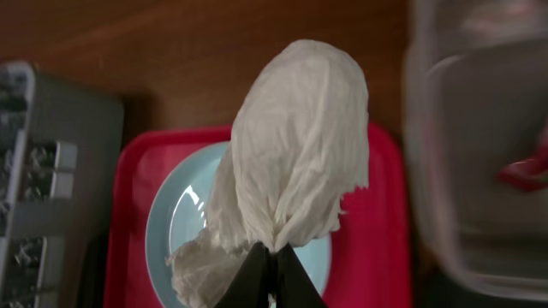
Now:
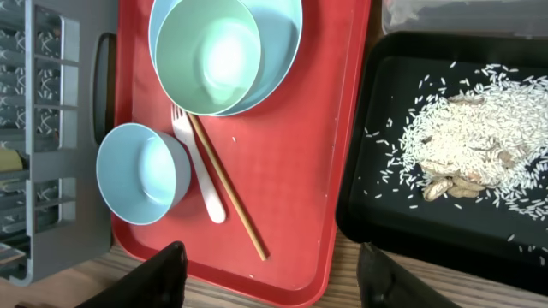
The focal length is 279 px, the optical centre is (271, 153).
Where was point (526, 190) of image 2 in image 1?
out of view
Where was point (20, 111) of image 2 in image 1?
out of view
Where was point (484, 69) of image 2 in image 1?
out of view
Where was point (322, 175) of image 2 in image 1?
out of view
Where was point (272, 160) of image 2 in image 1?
out of view
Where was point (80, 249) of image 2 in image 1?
out of view
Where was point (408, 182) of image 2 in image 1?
out of view
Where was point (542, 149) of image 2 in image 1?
out of view
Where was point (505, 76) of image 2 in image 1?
out of view
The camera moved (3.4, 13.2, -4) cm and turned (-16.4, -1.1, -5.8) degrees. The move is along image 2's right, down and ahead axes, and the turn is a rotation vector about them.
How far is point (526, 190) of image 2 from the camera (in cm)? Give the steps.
In image 1: out of view, so can't triangulate
Estimated depth ≈ 22.7 cm
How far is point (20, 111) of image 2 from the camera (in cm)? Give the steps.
In image 1: out of view, so can't triangulate
Estimated depth ≈ 42.6 cm
